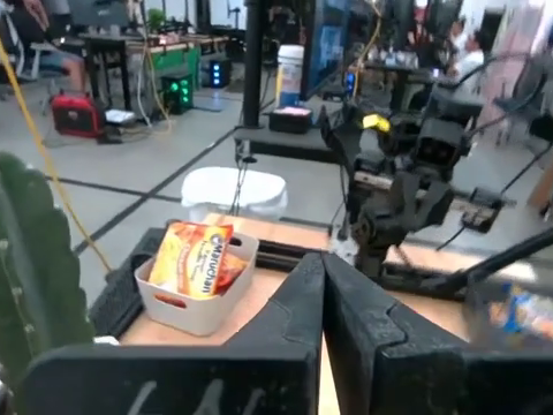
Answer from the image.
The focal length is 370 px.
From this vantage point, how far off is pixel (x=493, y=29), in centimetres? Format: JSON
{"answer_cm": 475.0}
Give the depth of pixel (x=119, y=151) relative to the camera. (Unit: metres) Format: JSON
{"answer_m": 3.554}
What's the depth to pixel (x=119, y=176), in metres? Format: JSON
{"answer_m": 3.064}
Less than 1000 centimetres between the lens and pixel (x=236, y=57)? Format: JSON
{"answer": true}
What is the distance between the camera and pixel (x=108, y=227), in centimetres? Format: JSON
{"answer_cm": 239.5}
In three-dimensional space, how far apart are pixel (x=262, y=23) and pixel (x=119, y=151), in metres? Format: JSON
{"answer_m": 2.935}
